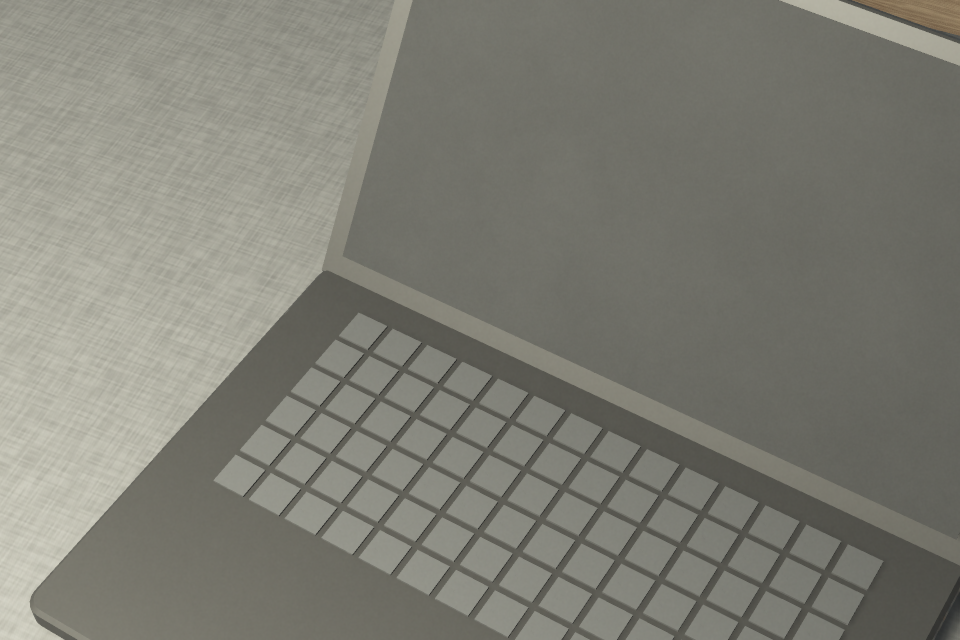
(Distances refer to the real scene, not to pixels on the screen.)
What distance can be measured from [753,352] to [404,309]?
169 mm

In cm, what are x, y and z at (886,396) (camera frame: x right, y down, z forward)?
(16.8, 3.2, 75.2)

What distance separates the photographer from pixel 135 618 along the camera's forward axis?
0.744m

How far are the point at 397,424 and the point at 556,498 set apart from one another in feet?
0.262

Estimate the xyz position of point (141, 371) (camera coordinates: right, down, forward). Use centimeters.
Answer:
(-15.7, 2.4, 84.4)

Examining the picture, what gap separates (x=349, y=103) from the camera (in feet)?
3.142

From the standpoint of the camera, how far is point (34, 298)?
0.874 metres

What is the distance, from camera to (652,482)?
781 millimetres

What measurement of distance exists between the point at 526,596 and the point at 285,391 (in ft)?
0.500

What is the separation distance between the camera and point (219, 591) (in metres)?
0.752

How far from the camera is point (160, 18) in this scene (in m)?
1.005

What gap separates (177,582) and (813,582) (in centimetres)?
26.2

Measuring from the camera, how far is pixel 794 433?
0.774 m

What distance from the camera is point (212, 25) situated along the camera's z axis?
1001 millimetres

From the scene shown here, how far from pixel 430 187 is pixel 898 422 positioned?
0.234 meters

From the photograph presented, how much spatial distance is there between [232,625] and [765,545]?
223 millimetres

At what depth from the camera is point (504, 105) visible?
80.7 centimetres

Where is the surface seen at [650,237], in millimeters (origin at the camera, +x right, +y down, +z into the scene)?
(74, -36, 787)
